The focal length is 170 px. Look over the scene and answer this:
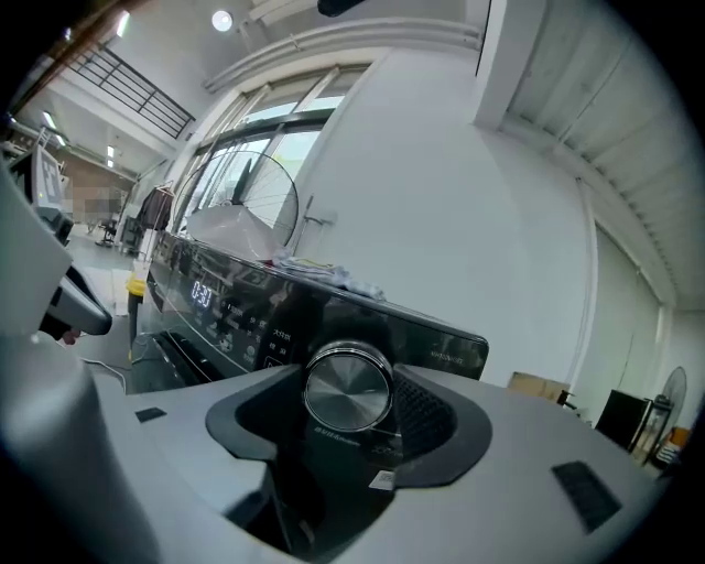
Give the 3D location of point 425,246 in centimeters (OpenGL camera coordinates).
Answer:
(40.1, 19.5, -83.4)

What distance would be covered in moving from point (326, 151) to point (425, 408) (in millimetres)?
1405

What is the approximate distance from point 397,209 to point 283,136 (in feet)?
6.047

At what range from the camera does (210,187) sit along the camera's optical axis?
5.579 ft

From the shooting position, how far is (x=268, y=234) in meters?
0.291

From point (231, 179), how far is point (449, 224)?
241.2 centimetres

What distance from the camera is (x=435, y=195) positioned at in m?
0.841

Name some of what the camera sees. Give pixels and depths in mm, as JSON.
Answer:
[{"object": "dial", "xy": [346, 388], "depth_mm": 108}]

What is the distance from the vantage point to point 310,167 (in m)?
1.026

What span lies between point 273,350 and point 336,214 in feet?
3.113

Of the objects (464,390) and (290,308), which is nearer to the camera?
(464,390)

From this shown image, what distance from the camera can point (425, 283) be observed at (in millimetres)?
820

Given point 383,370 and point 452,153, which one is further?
point 452,153

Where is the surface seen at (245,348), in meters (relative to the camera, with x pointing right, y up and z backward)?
(-0.097, -0.061, -0.133)

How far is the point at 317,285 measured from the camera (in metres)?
0.136

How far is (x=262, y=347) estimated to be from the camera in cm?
13.1

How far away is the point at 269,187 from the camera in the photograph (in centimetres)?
97.3

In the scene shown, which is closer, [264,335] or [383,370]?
[383,370]
